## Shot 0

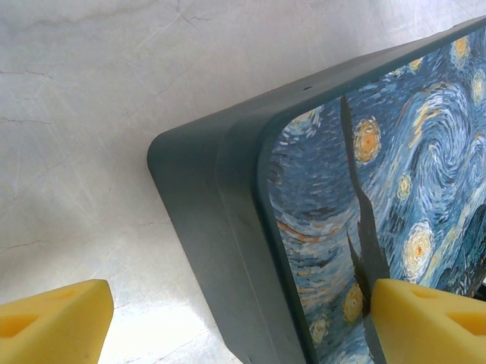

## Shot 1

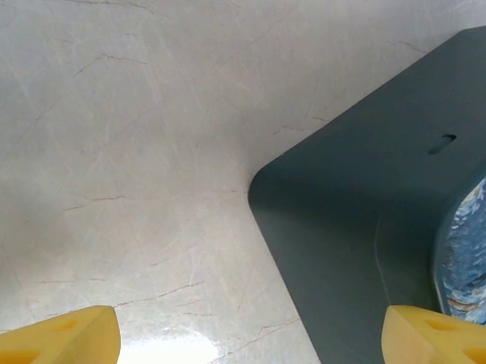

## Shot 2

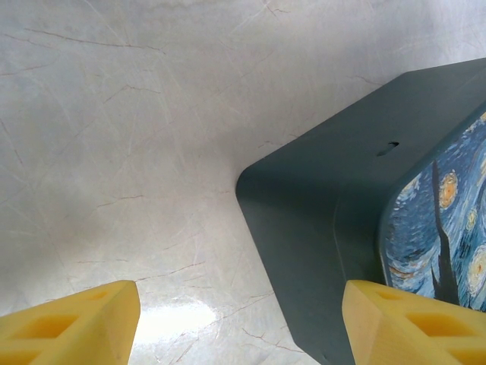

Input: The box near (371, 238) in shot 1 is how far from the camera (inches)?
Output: Estimated at 3.7 inches.
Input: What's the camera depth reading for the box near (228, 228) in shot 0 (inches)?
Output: Depth: 3.1 inches.
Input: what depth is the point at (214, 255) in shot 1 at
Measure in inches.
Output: I'd say 5.5 inches.
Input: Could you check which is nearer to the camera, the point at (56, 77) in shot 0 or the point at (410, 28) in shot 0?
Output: The point at (56, 77) in shot 0 is nearer.
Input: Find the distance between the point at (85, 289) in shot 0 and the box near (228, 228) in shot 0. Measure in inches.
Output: Best guess: 1.7 inches.
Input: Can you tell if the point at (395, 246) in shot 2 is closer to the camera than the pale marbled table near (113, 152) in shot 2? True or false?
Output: True.
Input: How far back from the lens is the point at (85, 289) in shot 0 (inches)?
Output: I'd estimate 3.2 inches.
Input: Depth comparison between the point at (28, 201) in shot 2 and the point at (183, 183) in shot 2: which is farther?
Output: The point at (183, 183) in shot 2 is farther.
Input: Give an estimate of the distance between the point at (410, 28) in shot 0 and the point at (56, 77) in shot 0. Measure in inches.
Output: Best guess: 9.9 inches.
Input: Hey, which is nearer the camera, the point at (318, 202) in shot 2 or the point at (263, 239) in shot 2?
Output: It looks like the point at (318, 202) in shot 2 is nearer.
